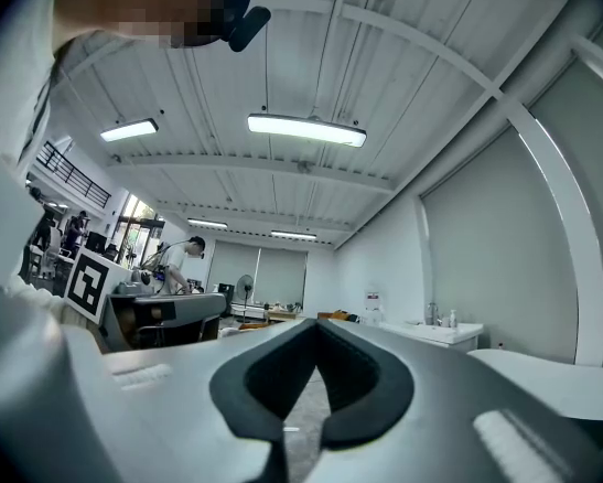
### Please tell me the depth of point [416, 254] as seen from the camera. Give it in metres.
2.00 metres

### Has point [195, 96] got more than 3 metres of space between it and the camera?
No

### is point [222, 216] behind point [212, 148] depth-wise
Yes

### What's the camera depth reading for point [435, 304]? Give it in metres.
1.46 metres

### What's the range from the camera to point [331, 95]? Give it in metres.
1.35 metres

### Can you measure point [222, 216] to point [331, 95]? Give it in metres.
3.79 metres

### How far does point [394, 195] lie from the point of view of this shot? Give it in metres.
2.51 metres

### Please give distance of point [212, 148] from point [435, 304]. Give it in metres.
3.63 metres

